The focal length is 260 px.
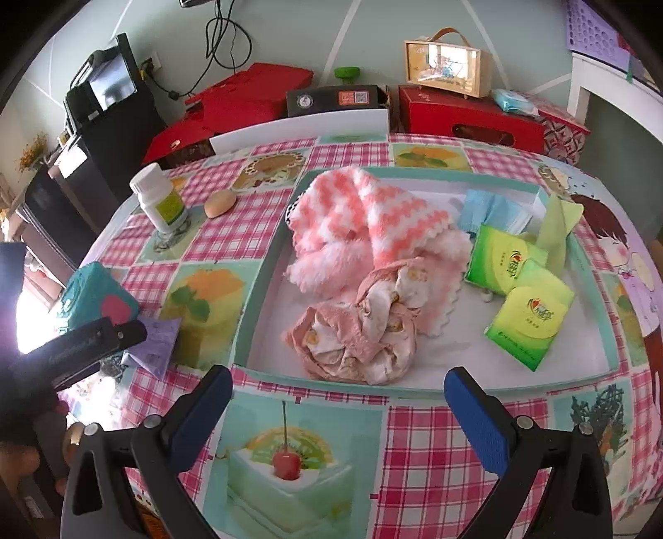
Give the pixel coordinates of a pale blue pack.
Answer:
(485,212)

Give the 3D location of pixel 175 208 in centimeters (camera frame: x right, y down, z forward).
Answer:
(-23.2, -12.1, 30.0)

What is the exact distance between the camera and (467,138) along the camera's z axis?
0.409 meters

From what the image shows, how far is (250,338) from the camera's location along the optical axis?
175mm

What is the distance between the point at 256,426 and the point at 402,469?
0.103 metres

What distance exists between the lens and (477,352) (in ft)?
0.520

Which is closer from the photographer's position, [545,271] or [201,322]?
[545,271]

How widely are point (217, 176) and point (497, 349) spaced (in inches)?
18.45

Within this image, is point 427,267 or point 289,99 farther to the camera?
point 289,99

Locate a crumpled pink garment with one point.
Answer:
(361, 336)

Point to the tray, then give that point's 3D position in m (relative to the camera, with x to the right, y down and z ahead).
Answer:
[265,290], at (-0.056, -0.001, 0.199)

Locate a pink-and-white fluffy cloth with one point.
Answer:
[365, 220]

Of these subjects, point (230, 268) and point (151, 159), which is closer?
point (230, 268)

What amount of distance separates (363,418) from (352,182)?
0.169 meters

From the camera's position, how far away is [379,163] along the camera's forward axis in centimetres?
31.8

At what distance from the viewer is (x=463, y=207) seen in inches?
8.78

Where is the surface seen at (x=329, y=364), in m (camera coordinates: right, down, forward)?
(-0.004, 0.046, 0.157)

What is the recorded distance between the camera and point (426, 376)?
0.157 meters

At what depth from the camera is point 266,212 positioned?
0.293 m

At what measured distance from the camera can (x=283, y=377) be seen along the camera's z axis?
0.146 meters

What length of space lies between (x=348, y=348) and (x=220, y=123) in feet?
1.908

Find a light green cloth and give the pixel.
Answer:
(555, 232)
